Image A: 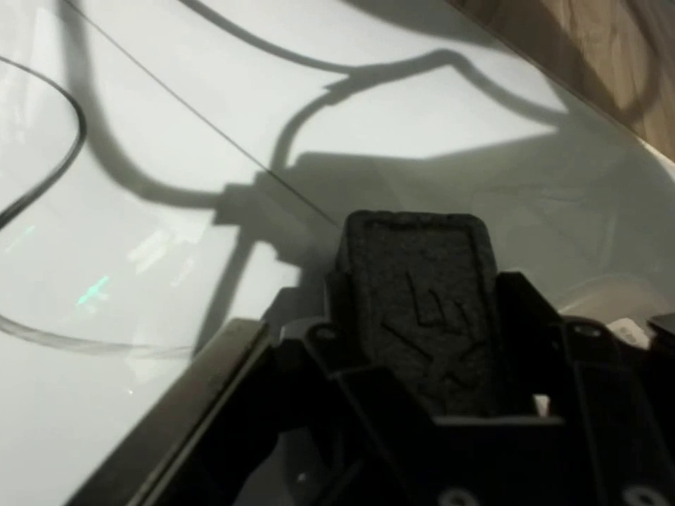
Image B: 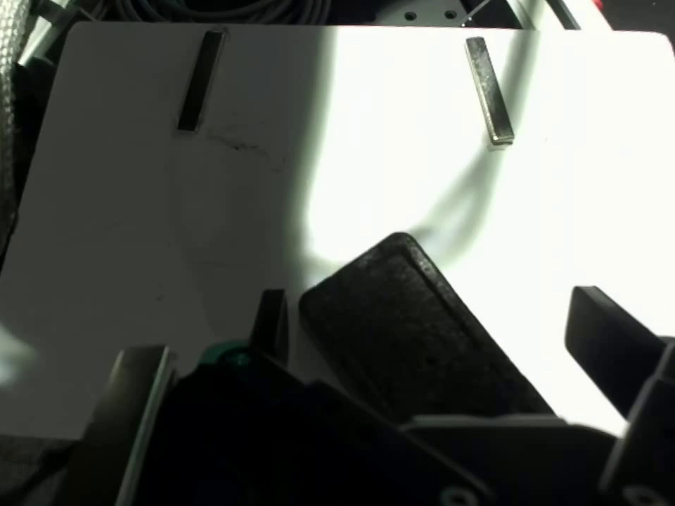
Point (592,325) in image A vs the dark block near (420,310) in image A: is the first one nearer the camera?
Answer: Yes.
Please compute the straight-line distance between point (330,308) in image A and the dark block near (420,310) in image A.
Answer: Approximately 2.9 cm.
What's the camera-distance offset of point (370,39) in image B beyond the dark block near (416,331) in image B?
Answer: Approximately 6.2 cm.
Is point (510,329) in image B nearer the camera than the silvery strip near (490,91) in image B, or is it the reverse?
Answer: Point (510,329) in image B.
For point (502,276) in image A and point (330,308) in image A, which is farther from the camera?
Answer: Point (502,276) in image A.
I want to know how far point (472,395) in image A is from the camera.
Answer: Approximately 13.8 cm.
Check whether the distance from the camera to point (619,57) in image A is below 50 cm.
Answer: No.
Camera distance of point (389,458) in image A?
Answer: Approximately 7.7 cm.
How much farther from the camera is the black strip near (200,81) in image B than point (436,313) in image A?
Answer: 9.4 cm.
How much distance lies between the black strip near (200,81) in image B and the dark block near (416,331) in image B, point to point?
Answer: Approximately 15.6 cm.
